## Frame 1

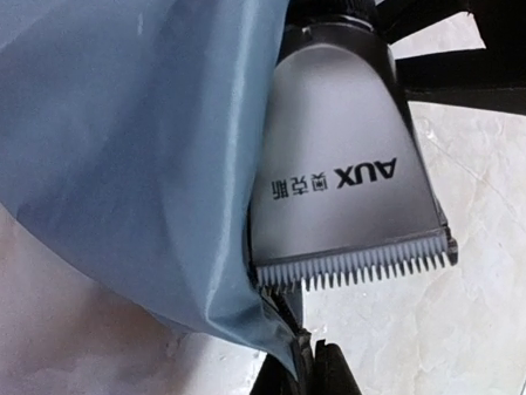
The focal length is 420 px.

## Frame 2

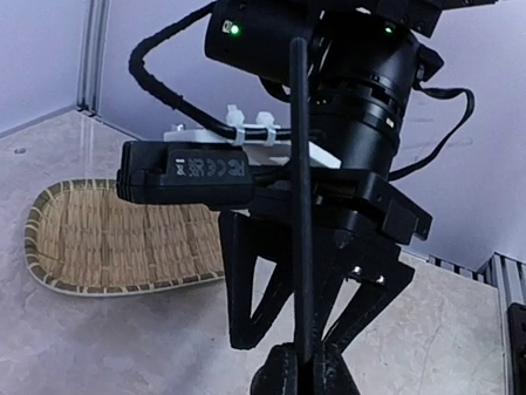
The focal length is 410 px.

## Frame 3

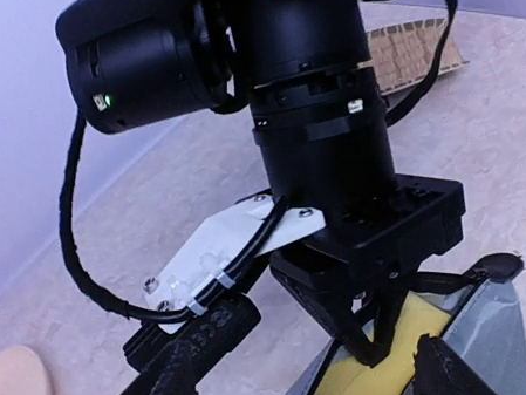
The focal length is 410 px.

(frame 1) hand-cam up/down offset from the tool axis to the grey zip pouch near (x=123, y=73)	64 mm up
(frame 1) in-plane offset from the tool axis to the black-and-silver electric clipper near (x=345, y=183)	8 mm right; 46 mm up
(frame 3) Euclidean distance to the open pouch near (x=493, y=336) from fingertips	140 mm
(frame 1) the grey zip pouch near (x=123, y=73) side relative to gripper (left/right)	left
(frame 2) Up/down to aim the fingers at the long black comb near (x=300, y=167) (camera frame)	up
